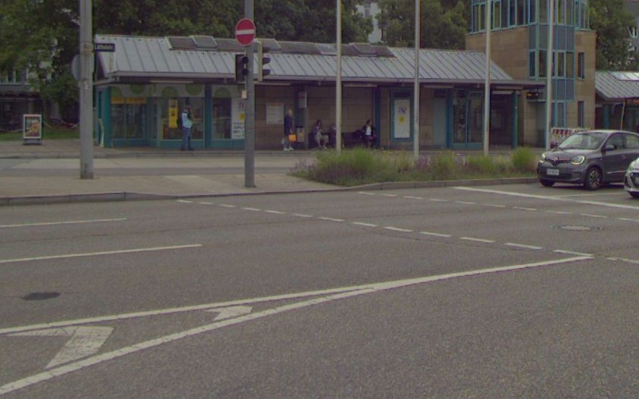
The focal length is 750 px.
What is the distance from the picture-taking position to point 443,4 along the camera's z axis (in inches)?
2500

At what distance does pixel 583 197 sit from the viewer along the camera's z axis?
15642 millimetres

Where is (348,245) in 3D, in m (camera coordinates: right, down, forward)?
(0.33, 0.50, 8.65)

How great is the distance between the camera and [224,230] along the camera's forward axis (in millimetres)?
9936

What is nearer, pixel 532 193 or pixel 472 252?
pixel 472 252

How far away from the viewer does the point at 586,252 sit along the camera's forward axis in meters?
8.36

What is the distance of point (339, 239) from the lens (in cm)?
922

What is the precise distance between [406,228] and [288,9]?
42.0 meters

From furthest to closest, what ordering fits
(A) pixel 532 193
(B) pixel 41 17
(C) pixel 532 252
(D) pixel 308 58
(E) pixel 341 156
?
(B) pixel 41 17 → (D) pixel 308 58 → (E) pixel 341 156 → (A) pixel 532 193 → (C) pixel 532 252

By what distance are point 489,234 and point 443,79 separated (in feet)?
80.2

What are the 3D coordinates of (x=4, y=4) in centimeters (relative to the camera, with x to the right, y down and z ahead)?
(-2102, -1249, 4962)

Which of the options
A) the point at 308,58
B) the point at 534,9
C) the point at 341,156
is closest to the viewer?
the point at 341,156

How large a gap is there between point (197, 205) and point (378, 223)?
3.53m

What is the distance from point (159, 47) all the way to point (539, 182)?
1799 centimetres

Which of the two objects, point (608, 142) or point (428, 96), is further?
point (428, 96)

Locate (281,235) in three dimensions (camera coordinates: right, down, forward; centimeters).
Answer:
(-45, 40, 918)

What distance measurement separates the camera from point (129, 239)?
352 inches

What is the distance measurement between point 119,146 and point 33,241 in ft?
58.7

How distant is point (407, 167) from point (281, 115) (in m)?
12.0

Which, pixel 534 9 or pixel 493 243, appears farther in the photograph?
pixel 534 9

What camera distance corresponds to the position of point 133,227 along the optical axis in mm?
10044

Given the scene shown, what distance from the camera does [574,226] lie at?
10718 mm

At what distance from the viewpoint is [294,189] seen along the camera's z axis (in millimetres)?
16426
